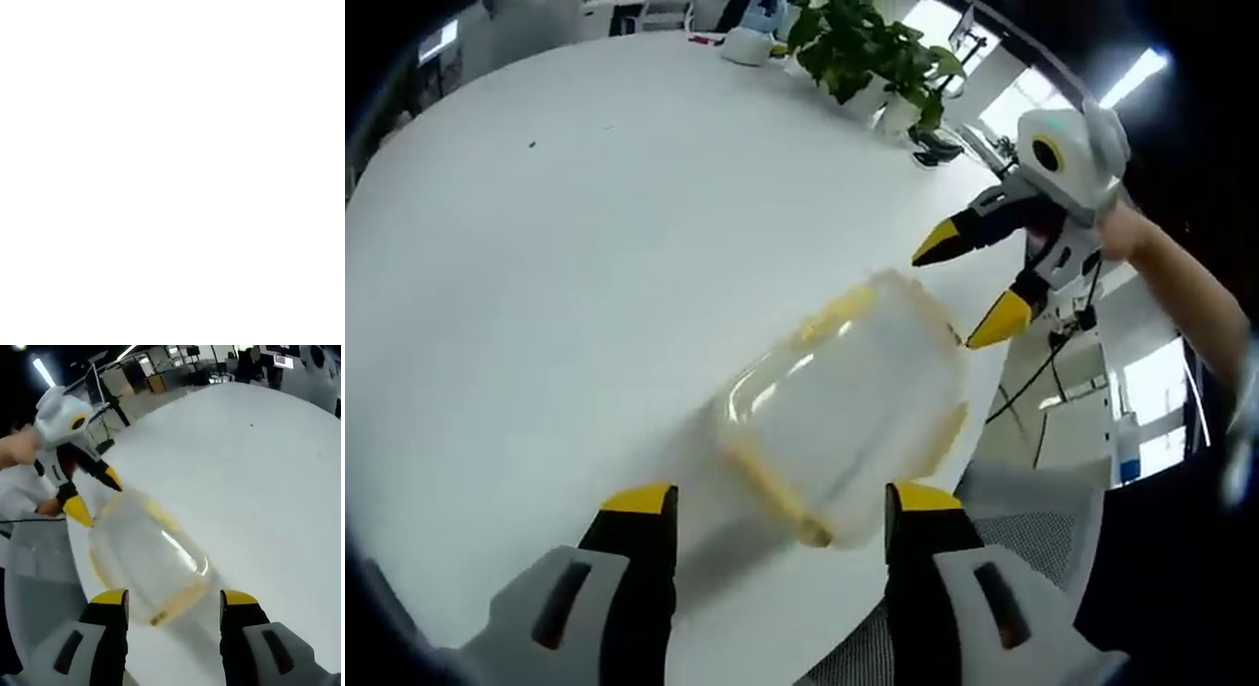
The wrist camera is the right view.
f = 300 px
> From where this photo was taken, how far away is the round white table at pixel (560,286)? [mm]
In this image, the depth of the round white table at pixel (560,286) is roughly 169 mm.
> How far is the spot at pixel (624,387) to the round white table at pixel (560,286)? [mm]
A string stretched from the spot at pixel (624,387) to the round white table at pixel (560,286) would measure 95 mm.
> Which of the two, the spot at pixel (624,387) or the spot at pixel (1049,383), is further from the camera?
Between the spot at pixel (1049,383) and the spot at pixel (624,387), the one that lies farther from the camera is the spot at pixel (1049,383).
